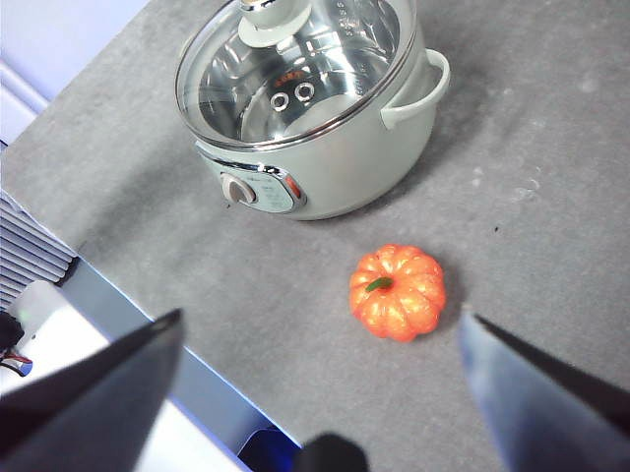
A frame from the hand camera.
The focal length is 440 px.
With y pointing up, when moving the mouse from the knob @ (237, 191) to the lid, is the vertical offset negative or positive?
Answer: positive
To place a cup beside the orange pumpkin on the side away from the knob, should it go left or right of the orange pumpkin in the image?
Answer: right
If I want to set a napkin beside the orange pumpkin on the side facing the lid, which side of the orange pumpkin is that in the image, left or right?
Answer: left
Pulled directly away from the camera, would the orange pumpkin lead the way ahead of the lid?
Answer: no
